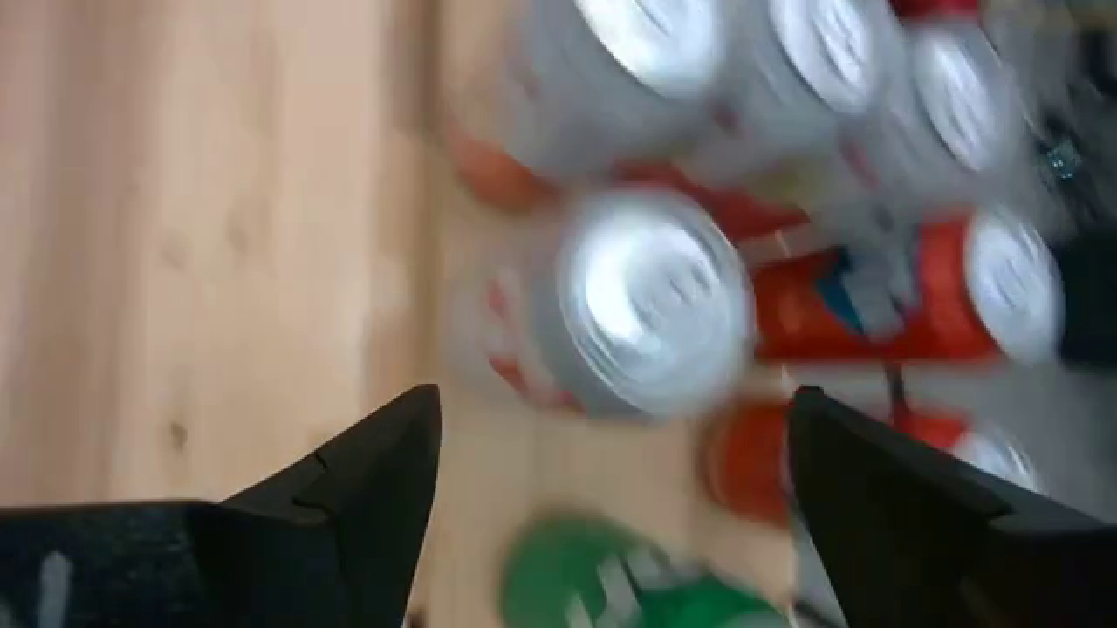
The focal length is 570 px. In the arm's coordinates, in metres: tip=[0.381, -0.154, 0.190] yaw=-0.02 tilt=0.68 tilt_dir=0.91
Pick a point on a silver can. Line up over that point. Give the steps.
Silver can: at (603, 320)
Going straight down, the gripper lands at: (413, 413)
Offset right in the image ≈ 0.010 m
Offset up in the image ≈ 0.022 m
Image right, in the arm's axes = (cos(yaw), sin(yaw)) = (cos(-0.02), sin(-0.02)) = (1.000, -0.020)
Image up, in the arm's axes = (-sin(yaw), cos(yaw)) = (0.020, 1.000)
Move = offset right × image right + offset up × image up = 0.010 × (1.000, -0.020) + 0.022 × (0.020, 1.000) = (0.010, 0.022) m
Target = tip + move = (0.381, -0.154) + (0.010, 0.022) = (0.391, -0.132) m
Length of the move = √(0.010² + 0.022²) = 0.024 m
Lined up before the move (within 0.02 m)? 0.024 ≥ 0.02, so no
